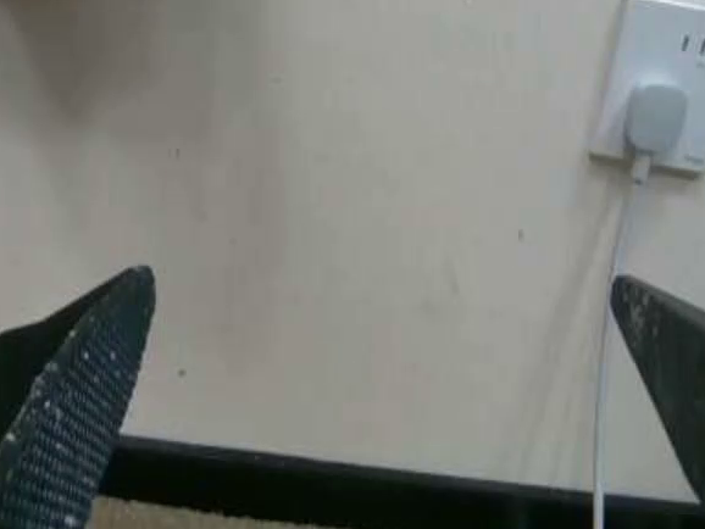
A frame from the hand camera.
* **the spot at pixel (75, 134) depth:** 45.0 cm
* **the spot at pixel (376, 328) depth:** 50.6 cm
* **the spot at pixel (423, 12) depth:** 40.1 cm
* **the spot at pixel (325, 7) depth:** 40.2 cm
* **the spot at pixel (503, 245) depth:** 46.9 cm
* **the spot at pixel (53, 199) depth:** 47.1 cm
